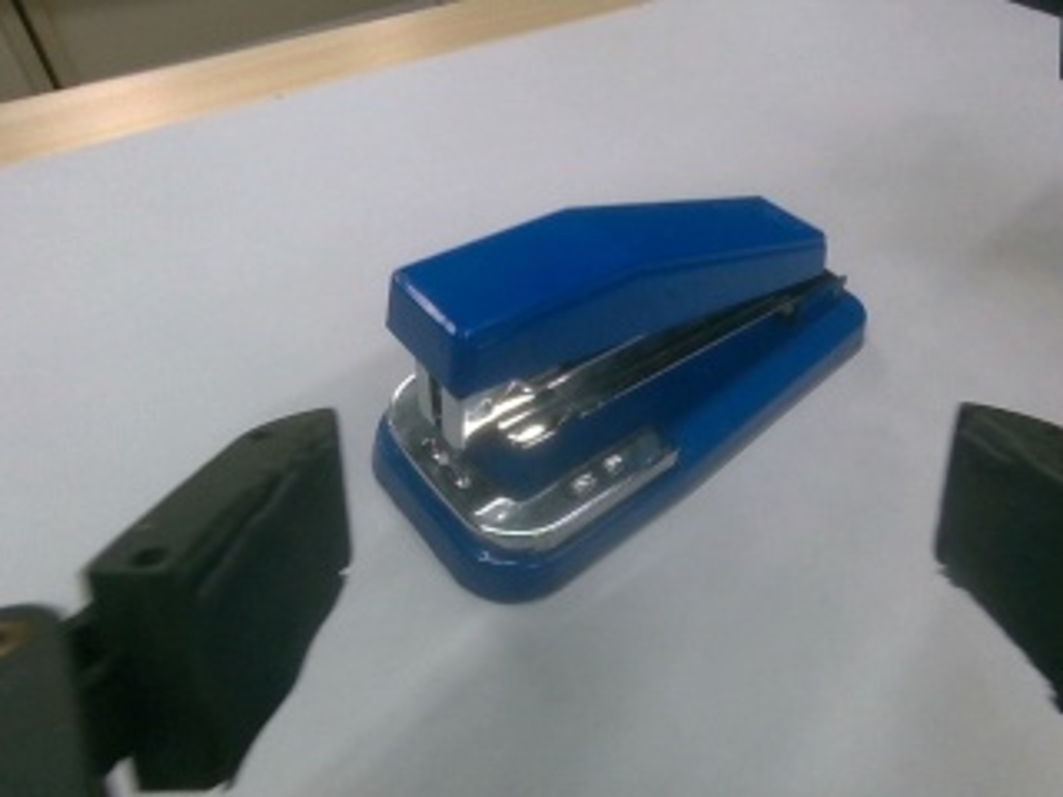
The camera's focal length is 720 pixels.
> Can you estimate how long the blue stapler is in mm? Digits only.
113
